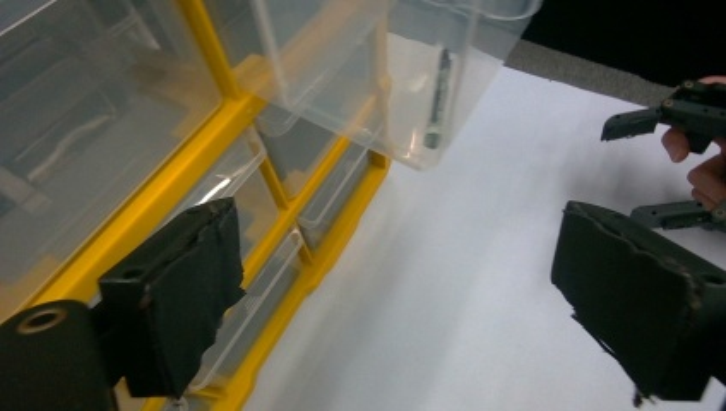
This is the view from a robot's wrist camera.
**How much extra distance from the camera does the point at column 492, row 291 have compared with the point at column 83, row 110?**
Roughly 0.219 m farther from the camera.

**Which of the point at column 163, row 216 and the dark screw at column 440, row 96 is at the greater distance from the camera?**
The point at column 163, row 216 is further.

**The point at column 656, row 276 — depth?**
Its depth is about 0.065 m.

**Of the point at column 449, row 199 and the point at column 199, row 310, is the latter farther from the camera?**
No

**Checking: how far is the point at column 680, row 281 from my camera right now?**
Close to 0.061 m.

